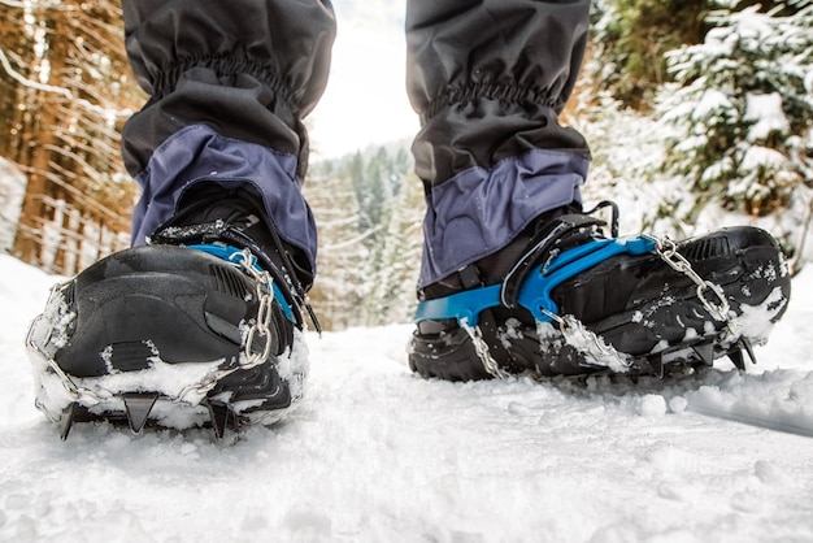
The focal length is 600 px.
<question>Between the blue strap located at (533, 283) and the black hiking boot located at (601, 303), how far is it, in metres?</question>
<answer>approx. 0.056 metres</answer>
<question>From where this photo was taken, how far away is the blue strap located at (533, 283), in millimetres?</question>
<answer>approx. 440 millimetres</answer>
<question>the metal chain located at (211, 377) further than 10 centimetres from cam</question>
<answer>yes</answer>
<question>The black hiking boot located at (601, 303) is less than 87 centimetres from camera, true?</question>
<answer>yes</answer>
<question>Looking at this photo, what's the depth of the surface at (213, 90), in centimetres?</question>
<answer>approx. 42.9 centimetres</answer>
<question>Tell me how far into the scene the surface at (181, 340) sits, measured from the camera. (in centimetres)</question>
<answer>approx. 26.4 centimetres</answer>
